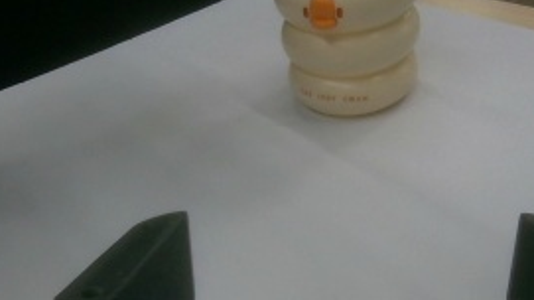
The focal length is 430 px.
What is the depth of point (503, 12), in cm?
47.5
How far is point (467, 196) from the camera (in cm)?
25.5
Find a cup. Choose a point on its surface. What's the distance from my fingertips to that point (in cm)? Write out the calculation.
Where the fingertips would meet: pixel (345, 230), depth ~ 11.2 cm
Cup: pixel (347, 44), depth ~ 28.2 cm
Forward = object depth - fingertip depth = 28.2 - 11.2 = 17.0 cm
Right of the fingertips ~ 1.5 cm
Down from the fingertips ~ -11.3 cm
Distance = sqrt(forward**2 + right**2 + down**2) = sqrt(17.0**2 + 1.5**2 + (-11.3)**2) = 20.5 cm
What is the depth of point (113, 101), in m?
0.390
